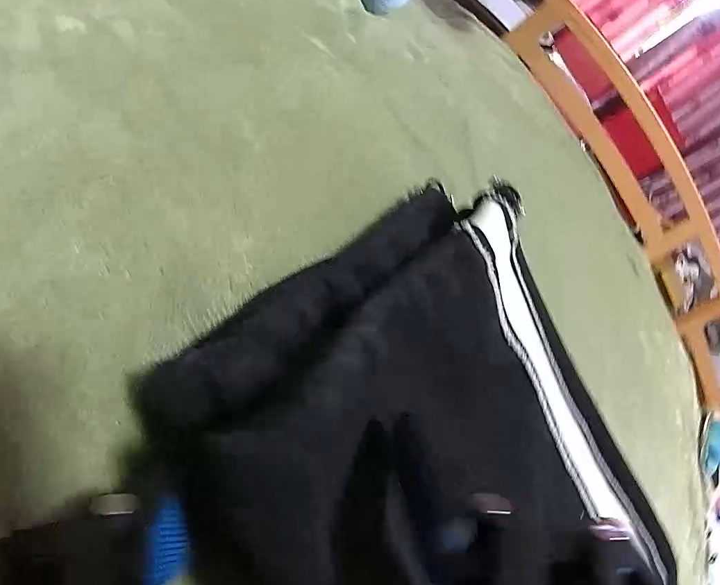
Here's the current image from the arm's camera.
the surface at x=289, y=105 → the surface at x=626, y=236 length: 95.8 cm.
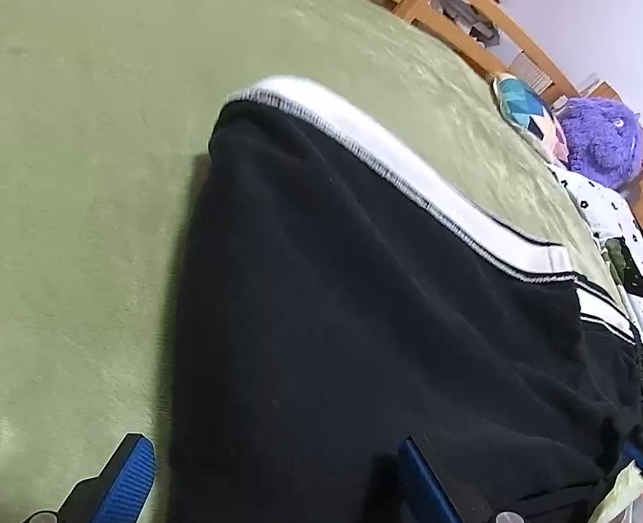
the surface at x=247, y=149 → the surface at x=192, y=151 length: 6.8 cm.
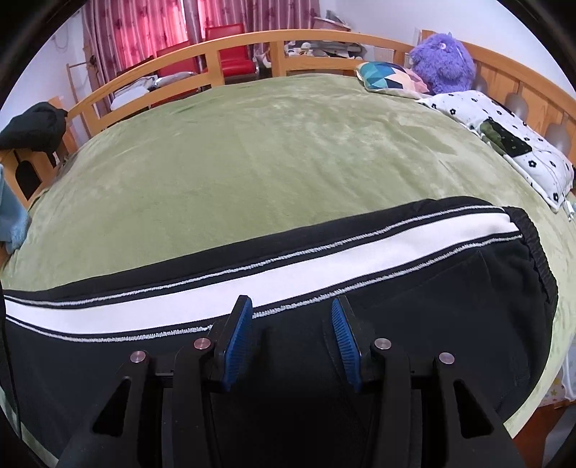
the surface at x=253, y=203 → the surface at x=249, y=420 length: 23.1 cm.
